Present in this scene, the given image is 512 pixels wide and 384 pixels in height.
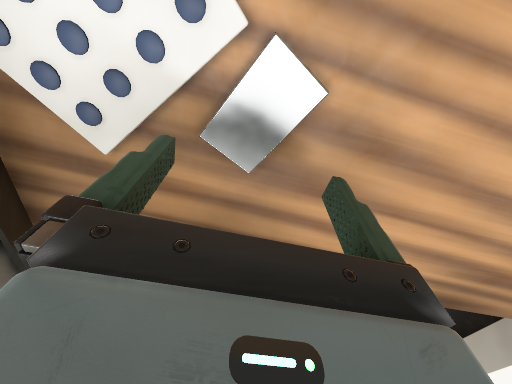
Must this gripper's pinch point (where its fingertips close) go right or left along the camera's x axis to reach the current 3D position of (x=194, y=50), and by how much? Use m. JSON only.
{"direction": "left", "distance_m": 0.043}

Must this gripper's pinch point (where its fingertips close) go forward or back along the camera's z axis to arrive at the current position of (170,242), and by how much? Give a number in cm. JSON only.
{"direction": "back", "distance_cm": 9.4}

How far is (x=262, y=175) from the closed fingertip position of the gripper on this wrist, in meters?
0.070

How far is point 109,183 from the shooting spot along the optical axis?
3.45 inches

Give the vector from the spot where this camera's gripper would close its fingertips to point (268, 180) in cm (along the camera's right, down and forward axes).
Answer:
(1.4, 0.4, 7.3)

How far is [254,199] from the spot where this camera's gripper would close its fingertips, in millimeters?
92

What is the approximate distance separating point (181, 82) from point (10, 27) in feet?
0.380

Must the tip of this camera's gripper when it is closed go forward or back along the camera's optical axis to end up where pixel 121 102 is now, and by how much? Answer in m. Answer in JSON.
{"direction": "forward", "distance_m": 0.022}

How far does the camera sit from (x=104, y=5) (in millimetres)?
137

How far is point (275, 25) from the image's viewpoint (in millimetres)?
150

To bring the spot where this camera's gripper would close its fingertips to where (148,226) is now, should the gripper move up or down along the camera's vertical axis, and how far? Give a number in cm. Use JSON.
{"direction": "down", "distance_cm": 2.6}

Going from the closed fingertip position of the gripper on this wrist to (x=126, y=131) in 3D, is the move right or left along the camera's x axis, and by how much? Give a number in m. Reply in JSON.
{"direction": "left", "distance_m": 0.113}

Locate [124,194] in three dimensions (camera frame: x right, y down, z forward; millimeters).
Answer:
(-53, 1, 86)

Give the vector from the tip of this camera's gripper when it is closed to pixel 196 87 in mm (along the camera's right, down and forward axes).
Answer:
(-48, -69, 22)

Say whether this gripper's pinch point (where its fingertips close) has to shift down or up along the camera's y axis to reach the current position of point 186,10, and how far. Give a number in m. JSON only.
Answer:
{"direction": "up", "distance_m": 0.101}

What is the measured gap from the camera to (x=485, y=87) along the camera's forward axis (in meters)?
0.172

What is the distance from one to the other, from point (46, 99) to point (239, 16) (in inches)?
6.60

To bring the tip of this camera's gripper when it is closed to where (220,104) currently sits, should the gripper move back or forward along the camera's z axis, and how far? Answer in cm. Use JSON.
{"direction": "forward", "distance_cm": 3.0}

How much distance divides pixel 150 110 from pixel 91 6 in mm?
69

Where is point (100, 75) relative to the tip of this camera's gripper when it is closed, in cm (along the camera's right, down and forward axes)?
(-11.8, -7.3, 1.1)
